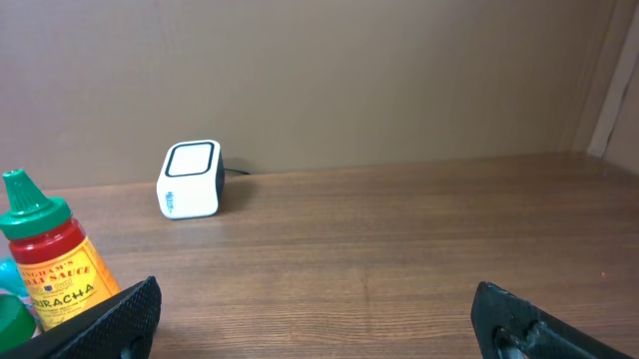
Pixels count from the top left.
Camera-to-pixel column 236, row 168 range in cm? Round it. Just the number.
64
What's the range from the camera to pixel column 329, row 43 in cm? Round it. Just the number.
54
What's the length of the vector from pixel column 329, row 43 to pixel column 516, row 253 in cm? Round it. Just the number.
41
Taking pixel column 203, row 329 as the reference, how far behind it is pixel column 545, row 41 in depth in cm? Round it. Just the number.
23
